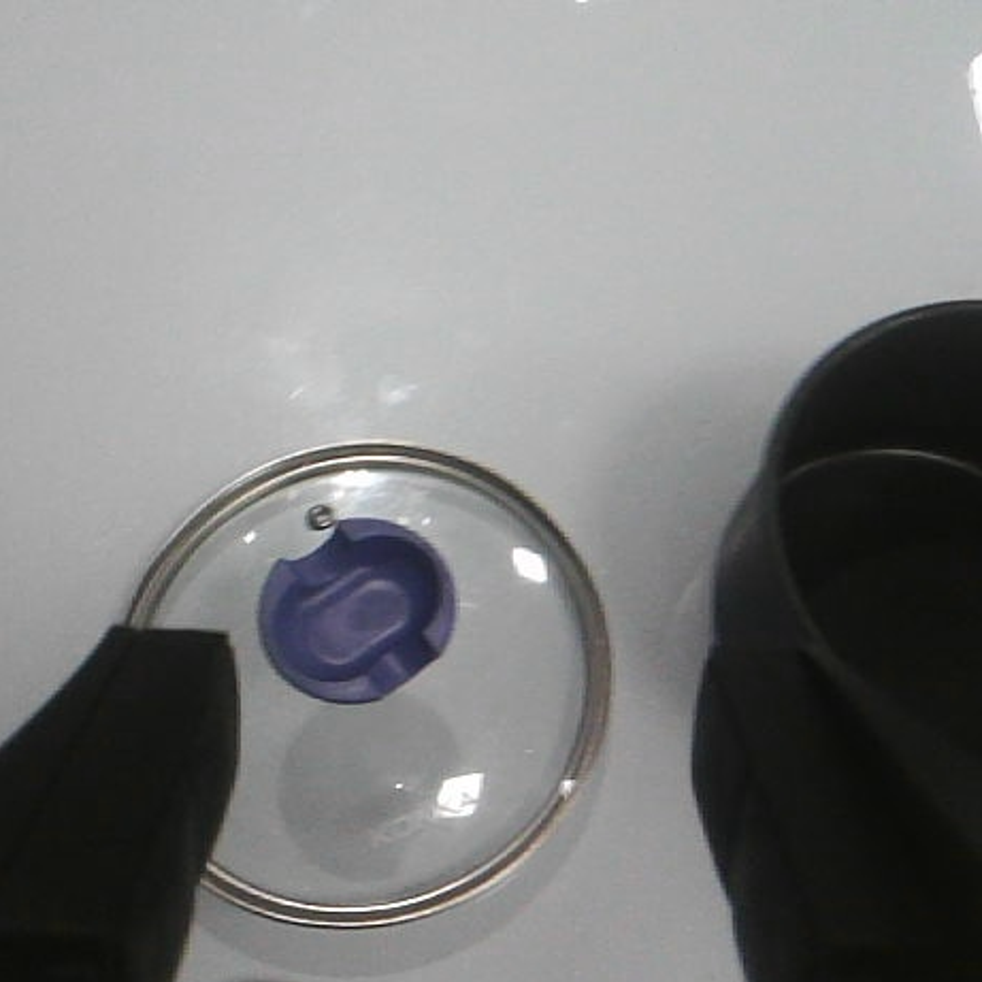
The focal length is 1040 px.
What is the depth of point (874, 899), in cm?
7.9
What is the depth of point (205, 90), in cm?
50.1
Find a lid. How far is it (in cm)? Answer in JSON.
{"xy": [414, 618], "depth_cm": 32.7}
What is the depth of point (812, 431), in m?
0.377
